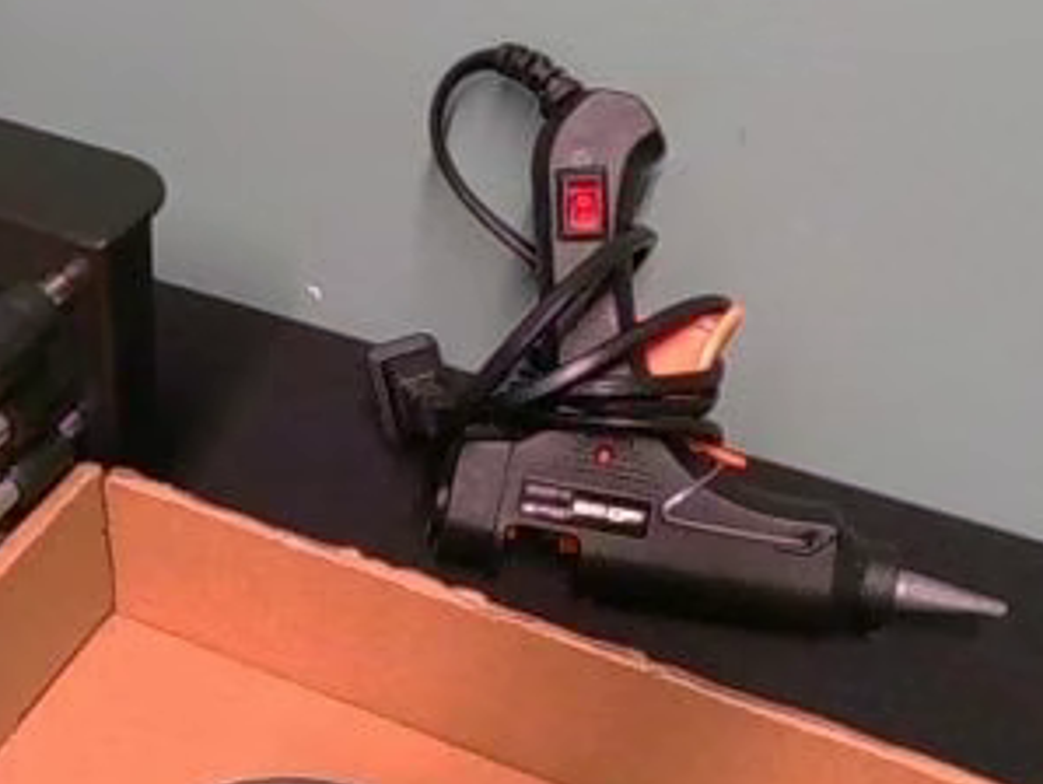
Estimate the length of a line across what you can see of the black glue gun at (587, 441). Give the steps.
Actual size ≈ 8.2 cm
Edges: (435, 551), (737, 334)
Size in pixels = √((737 − 435)² + (551 − 334)²) = 372 px
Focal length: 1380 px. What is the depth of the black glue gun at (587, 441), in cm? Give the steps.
Depth = focal length × actual size / size in pixels = 1380 × 8.2 / 372 = 30.4 cm
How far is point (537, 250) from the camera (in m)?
0.308
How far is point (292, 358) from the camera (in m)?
0.375
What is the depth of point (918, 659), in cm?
30.6
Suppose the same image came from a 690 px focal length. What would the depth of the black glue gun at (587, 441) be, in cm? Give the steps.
Depth = focal length × actual size / size in pixels = 690 × 8.2 / 372 = 15.2 cm
